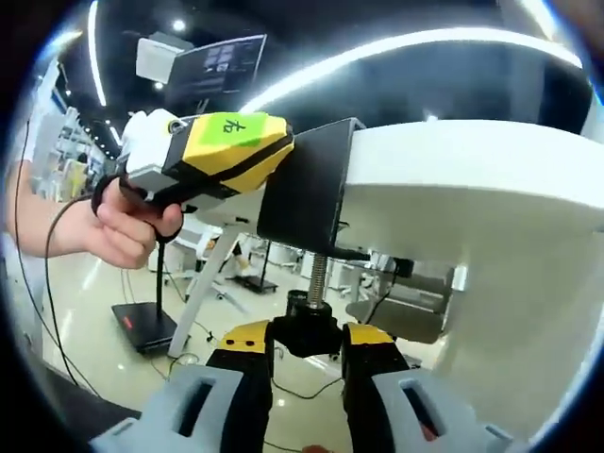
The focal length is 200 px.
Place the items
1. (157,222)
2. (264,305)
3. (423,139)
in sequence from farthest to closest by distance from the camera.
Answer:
(264,305)
(157,222)
(423,139)

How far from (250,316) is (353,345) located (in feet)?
4.804

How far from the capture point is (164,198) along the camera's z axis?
4.22 inches

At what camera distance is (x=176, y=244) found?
130.7 centimetres

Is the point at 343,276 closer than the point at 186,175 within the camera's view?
No

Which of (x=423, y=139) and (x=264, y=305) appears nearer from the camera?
(x=423, y=139)

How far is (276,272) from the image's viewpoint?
2892 millimetres

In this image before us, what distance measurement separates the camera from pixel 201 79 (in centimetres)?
67.2

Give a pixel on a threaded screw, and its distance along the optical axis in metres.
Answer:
[318,268], 0.099 metres

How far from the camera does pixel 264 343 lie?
78 millimetres

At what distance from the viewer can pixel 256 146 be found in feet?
0.264

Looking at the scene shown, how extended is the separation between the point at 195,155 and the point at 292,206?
0.050 m

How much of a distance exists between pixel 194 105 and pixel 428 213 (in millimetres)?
1108

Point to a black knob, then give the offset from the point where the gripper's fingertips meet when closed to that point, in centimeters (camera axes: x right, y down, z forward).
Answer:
(310,322), offset (-1.2, -0.7, -3.5)

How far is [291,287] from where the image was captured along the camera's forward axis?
2312 mm

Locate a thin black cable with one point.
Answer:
(49,284)

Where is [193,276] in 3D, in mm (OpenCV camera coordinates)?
(-979, 409, 1432)

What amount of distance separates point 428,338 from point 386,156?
2.870 ft

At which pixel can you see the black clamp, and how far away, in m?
(306, 184), 0.080 m

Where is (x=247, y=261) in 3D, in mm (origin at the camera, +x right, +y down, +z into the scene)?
(-665, 366, 2015)

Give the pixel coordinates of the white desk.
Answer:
(491, 179)

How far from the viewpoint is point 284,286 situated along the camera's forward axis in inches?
90.16
